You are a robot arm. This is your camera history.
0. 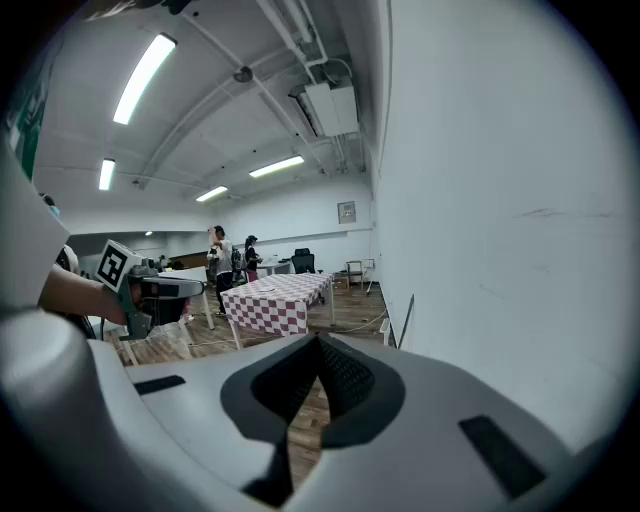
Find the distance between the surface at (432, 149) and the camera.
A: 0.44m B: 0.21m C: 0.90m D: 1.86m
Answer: A
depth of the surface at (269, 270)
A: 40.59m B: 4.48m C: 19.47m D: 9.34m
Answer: B
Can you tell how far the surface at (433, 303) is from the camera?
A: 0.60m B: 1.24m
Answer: A
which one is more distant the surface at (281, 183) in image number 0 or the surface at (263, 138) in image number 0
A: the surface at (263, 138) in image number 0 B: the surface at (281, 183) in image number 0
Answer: B
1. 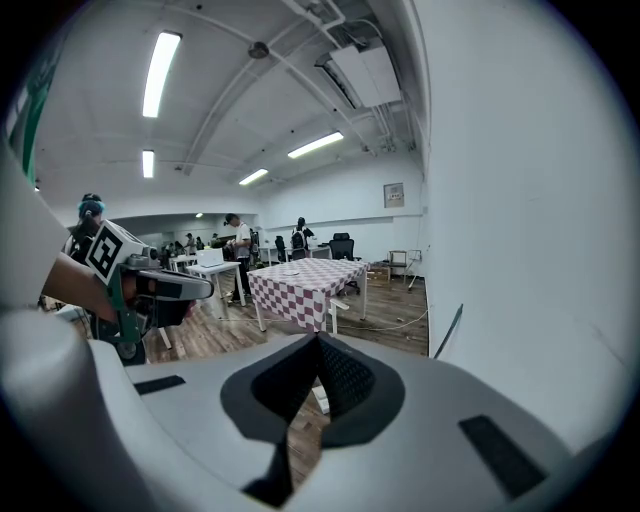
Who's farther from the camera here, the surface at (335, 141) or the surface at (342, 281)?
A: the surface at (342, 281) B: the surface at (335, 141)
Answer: B
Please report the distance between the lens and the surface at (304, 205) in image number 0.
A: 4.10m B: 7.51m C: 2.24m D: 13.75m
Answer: A
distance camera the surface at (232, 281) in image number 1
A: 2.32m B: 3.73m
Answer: B
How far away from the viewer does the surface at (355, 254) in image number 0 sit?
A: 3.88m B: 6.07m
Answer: A
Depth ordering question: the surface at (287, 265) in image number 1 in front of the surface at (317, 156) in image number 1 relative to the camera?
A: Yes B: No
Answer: A
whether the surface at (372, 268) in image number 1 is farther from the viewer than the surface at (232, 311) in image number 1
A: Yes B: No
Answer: A
